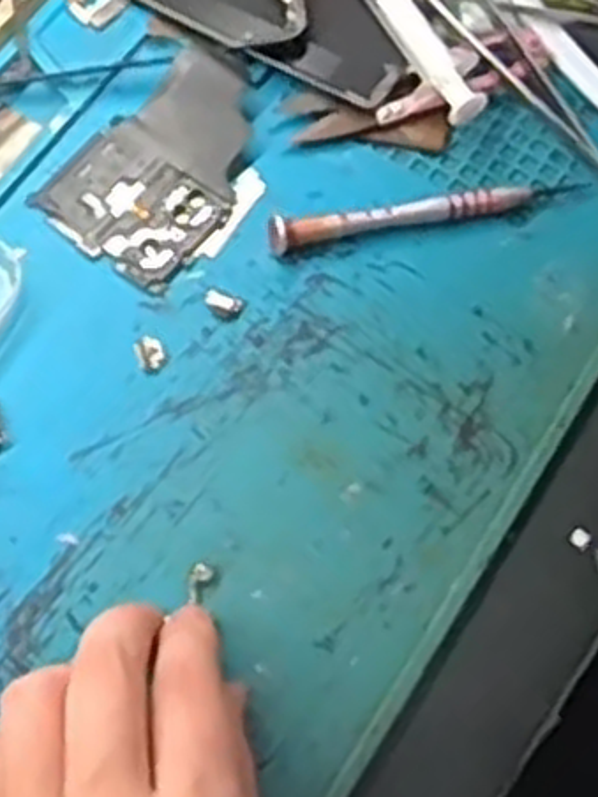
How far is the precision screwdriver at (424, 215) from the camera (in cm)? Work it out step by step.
Opposite edges: (267, 227), (580, 186)
True size across the view ≈ 11.1 cm
Size in the image = √((580 − 267)² + (227 − 186)²) = 316 px
Focal length ≈ 1240 px
Depth = focal length × true size ÷ size in the image = 1240 × 11.1 ÷ 316 = 43.6 cm
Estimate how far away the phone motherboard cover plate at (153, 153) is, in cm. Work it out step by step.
Opposite edges: (66, 239), (242, 64)
True size across the view ≈ 8.9 cm
Size in the image = √((242 − 66)² + (239 − 64)²) = 248 px
Depth = focal length × true size ÷ size in the image = 1240 × 8.9 ÷ 248 = 44.5 cm
